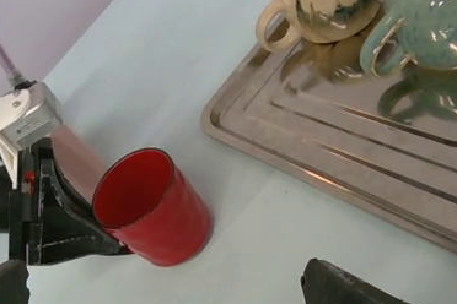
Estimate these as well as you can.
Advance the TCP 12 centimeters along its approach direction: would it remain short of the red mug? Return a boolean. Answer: True
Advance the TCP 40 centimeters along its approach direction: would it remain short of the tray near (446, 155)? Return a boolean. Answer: False
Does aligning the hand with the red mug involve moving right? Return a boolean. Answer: False
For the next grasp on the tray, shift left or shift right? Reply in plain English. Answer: Relative to the end effector, the tray falls on the right.
